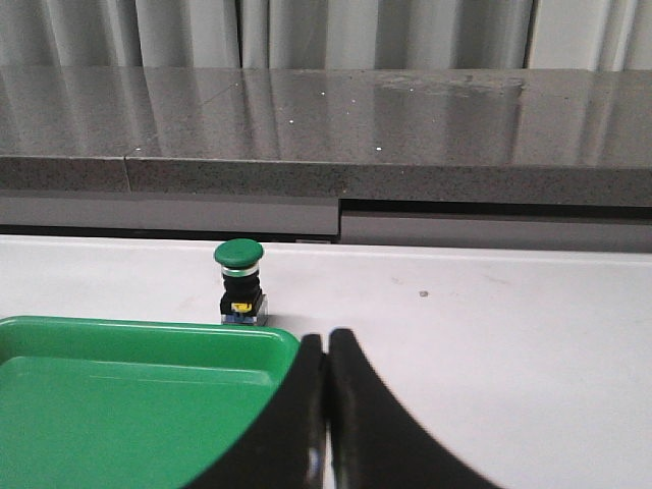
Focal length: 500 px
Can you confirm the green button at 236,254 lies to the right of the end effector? no
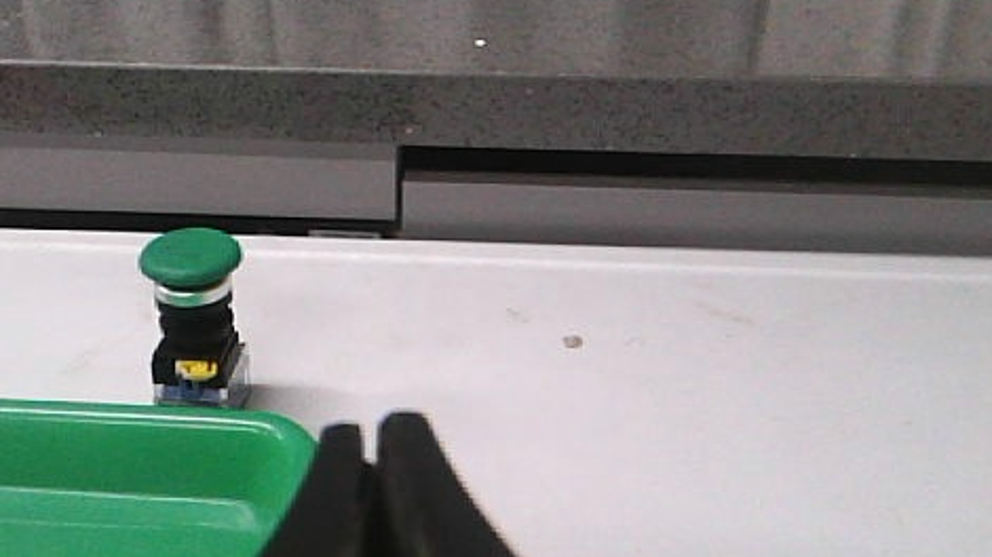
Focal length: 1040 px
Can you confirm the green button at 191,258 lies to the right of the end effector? no
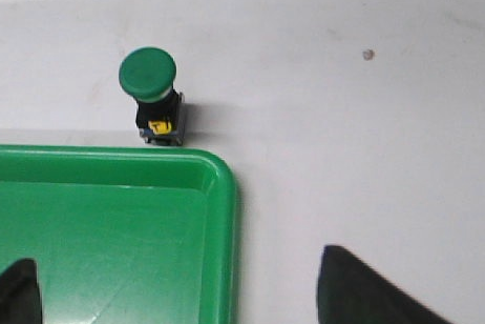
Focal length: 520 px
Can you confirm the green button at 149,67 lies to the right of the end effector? no
